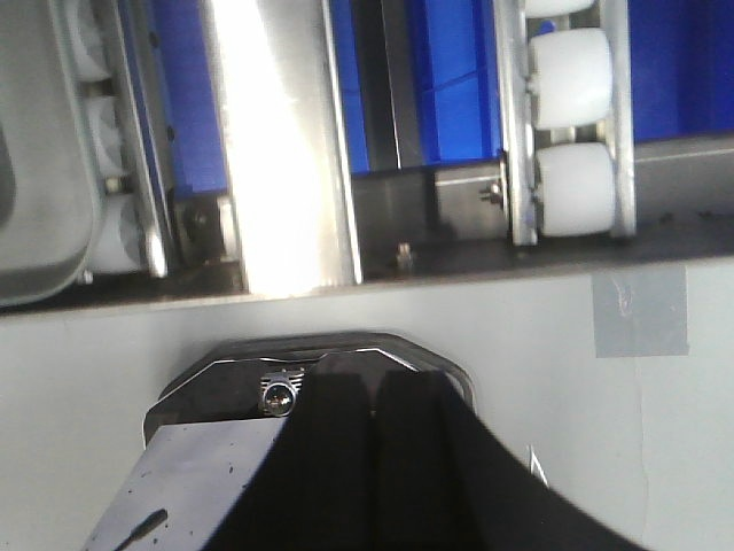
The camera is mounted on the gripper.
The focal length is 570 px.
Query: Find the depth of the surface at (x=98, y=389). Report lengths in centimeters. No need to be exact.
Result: 102 centimeters
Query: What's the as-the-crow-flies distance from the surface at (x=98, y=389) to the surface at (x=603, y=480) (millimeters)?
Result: 882 millimeters
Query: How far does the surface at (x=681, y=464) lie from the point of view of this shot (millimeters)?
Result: 941 millimeters
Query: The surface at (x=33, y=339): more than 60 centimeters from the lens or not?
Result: yep
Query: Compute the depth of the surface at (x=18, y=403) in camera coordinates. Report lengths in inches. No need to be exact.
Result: 40 inches
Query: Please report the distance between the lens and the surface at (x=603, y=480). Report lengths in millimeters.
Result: 948 millimeters
